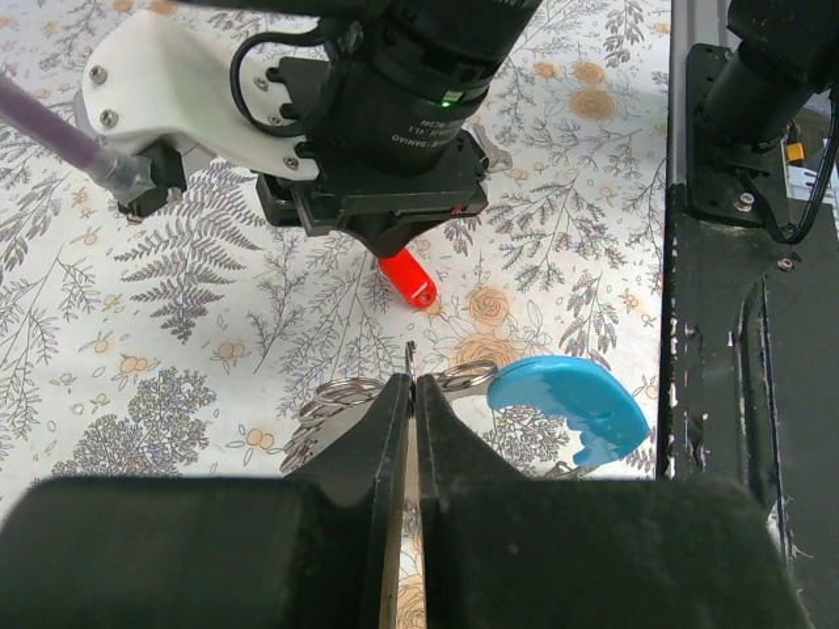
> Are you pointing at the red plastic-headed key closely enough that the miss is under 4 centimetres?
No.
> Depth of the red plastic-headed key from the viewer in cm? Round it. Reply in plain English.
From where the picture was taken, the red plastic-headed key is about 31 centimetres away.
